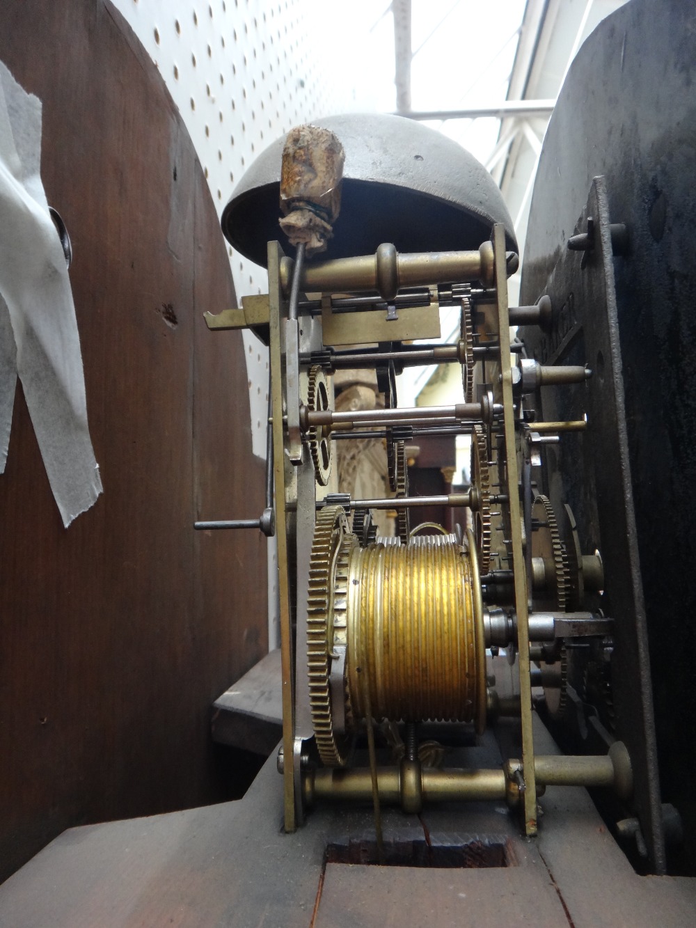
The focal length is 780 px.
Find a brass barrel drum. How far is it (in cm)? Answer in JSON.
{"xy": [391, 633], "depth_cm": 23.7}
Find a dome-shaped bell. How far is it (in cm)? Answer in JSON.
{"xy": [381, 194], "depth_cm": 30.0}
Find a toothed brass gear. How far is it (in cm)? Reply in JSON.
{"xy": [326, 628], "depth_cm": 23.1}
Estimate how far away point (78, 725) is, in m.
0.248
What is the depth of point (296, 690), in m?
0.242
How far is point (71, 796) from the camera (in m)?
0.243
